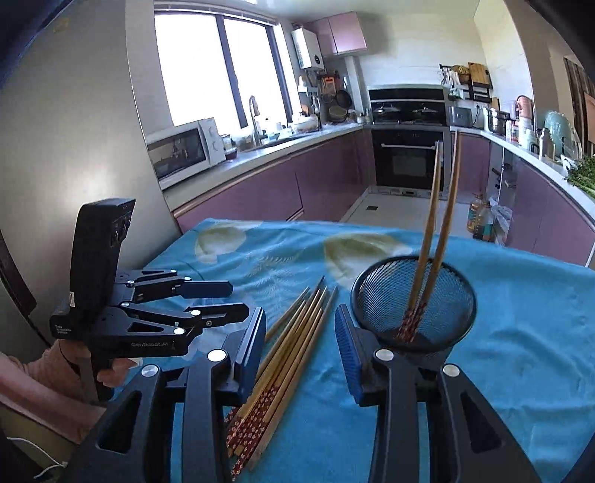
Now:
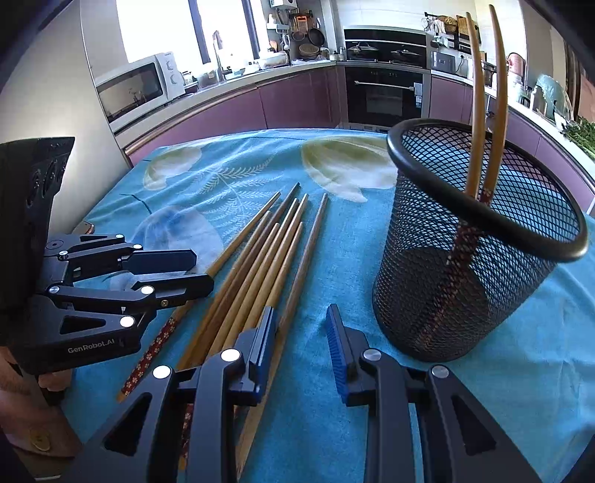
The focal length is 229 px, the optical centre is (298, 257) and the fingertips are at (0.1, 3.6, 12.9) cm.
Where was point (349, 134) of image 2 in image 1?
[361, 230]
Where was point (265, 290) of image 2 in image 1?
[292, 355]
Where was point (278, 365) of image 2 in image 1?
[291, 397]
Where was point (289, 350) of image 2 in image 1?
[301, 388]
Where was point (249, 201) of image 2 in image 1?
[283, 288]
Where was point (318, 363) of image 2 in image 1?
[322, 398]
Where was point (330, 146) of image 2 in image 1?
[345, 244]
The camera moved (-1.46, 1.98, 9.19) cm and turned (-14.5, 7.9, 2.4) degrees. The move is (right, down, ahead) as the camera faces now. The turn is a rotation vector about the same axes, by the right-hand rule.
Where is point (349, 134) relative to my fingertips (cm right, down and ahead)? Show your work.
In image 1: (361, 230)
Lens distortion: too large to triangulate
Depth by eye ≈ 25.7 cm
Right of the camera ≈ 6.5 cm
Down from the camera ≈ -15.8 cm
From the fingertips = (right, down, depth) − fingertips = (6.5, -15.8, 25.7) − (0.1, 3.6, 12.9) = (6.4, -19.4, 12.8) cm
Would the fingertips close on that exact spot? no
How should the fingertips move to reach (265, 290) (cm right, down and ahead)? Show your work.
In image 1: (292, 355)
Lens distortion: small
With the camera's turn undone = (292, 355) rotated by (14.5, -7.9, -2.4) degrees = (264, 293)
Parallax in y = 293 − 290 = 3 px, too small to triangulate
Depth by eye ≈ 14.3 cm
Right of the camera = (x − centre x) × depth ÷ focal length = (265 − 298) × 14.3 ÷ 229 = -2.1 cm
Down from the camera = (y − centre y) × depth ÷ focal length = (290 − 257) × 14.3 ÷ 229 = 2.1 cm
From the fingertips = (right, down, depth) − fingertips = (-2.1, 2.1, 14.3) − (0.1, 3.6, 12.9) = (-2.2, -1.5, 1.4) cm
Would the fingertips close on that exact spot? no
